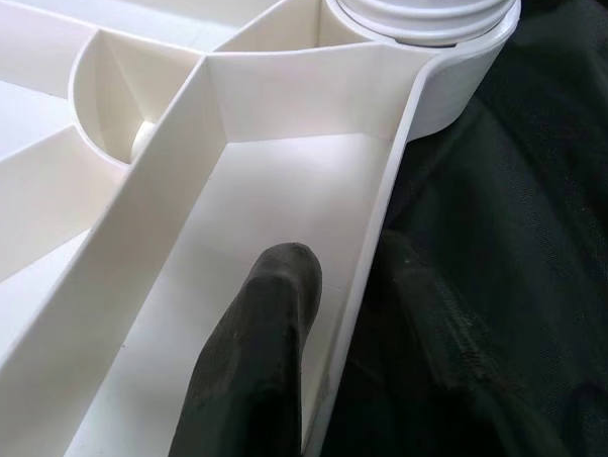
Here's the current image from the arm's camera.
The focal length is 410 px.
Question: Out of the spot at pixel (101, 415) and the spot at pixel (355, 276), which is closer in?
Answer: The spot at pixel (355, 276).

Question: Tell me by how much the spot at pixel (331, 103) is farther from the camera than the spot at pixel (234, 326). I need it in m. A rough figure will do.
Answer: Around 0.08 m.

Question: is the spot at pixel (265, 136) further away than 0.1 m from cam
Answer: Yes.

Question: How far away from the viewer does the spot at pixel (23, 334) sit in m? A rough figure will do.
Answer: Around 0.09 m.

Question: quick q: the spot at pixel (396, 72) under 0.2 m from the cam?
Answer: Yes.

